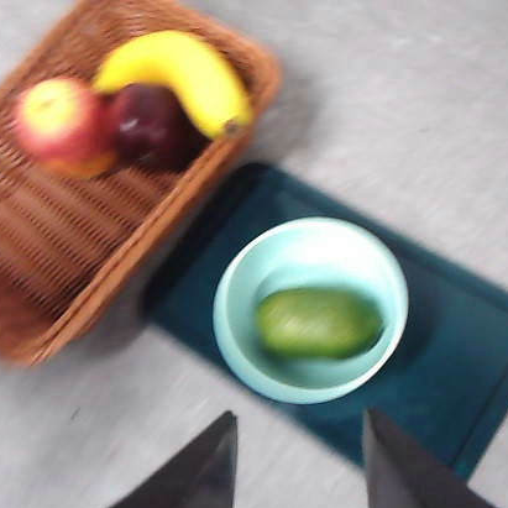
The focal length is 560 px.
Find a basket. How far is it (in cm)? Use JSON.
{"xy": [53, 223], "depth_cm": 45.2}
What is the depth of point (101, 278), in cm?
36.7
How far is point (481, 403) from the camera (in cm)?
37.2
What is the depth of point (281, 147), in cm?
45.4
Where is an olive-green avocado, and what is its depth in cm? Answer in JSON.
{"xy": [318, 321], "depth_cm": 35.2}
